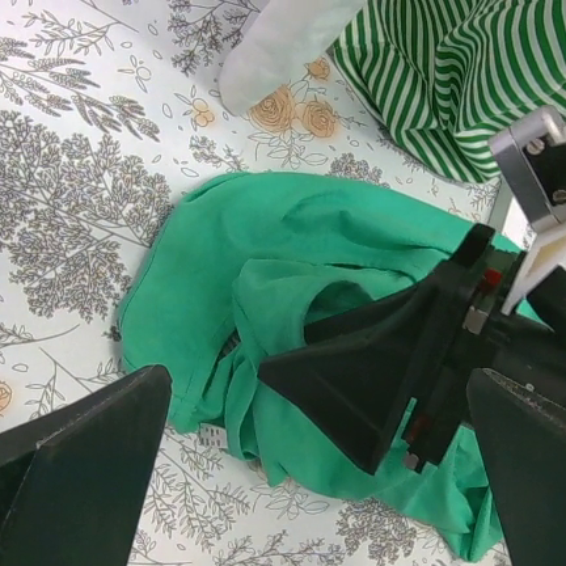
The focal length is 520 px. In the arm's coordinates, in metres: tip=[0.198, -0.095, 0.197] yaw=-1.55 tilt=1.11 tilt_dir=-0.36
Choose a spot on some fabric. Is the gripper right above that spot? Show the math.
Fabric: pixel (447, 71)
Where the gripper would land: (134, 375)
Offset right in the image ~ 0.178 m
Offset up in the image ~ 0.208 m
Image right, in the arm's axes = (cos(yaw), sin(yaw)) = (cos(-1.55), sin(-1.55)) = (0.021, -1.000)
Image up, in the arm's axes = (-sin(yaw), cos(yaw)) = (1.000, 0.021)
Move = offset right * image right + offset up * image up = 0.178 * (0.021, -1.000) + 0.208 * (1.000, 0.021) = (0.212, -0.174) m
Target = tip + move = (0.198, -0.095) + (0.212, -0.174) = (0.410, -0.269) m
Length of the move = sqrt(0.212**2 + (-0.174)**2) = 0.274 m
Lined up (within 0.02 m)? 0.274 >= 0.02, so no
